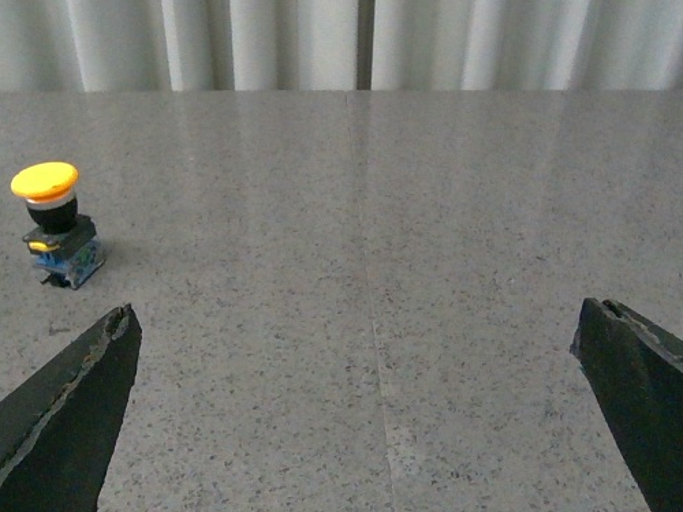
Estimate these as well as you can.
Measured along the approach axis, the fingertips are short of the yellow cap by 0.21m.
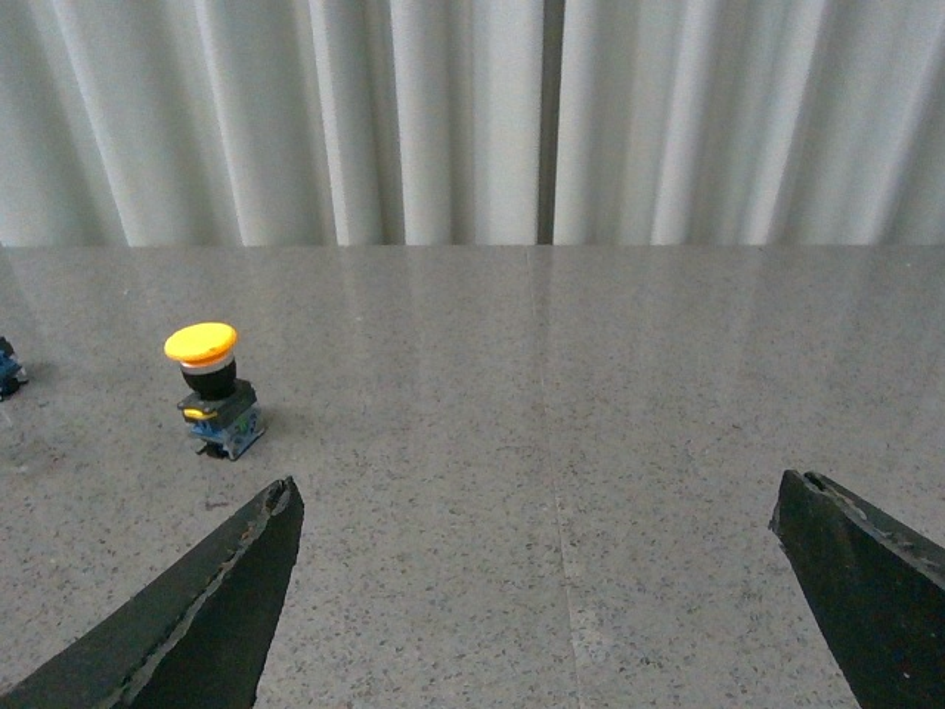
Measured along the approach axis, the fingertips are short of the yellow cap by 0.21m.
